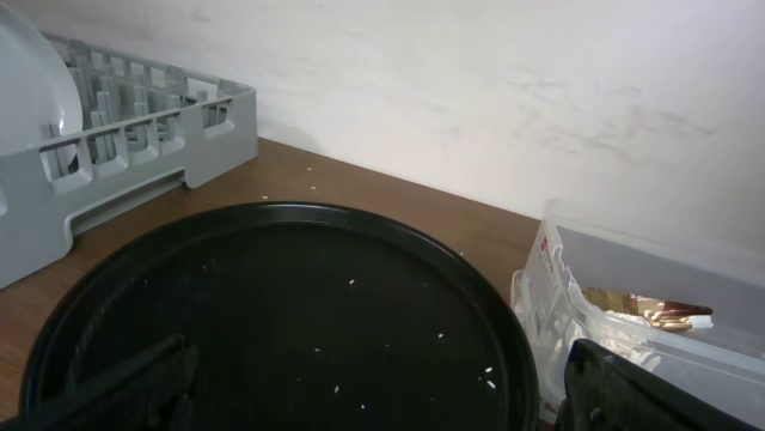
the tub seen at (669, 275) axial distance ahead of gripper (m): 0.263
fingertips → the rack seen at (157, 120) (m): 0.416
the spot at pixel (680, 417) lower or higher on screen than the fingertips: lower
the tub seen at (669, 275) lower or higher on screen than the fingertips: higher
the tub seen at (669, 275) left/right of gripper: right
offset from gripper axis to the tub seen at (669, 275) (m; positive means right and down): (0.297, 0.150)
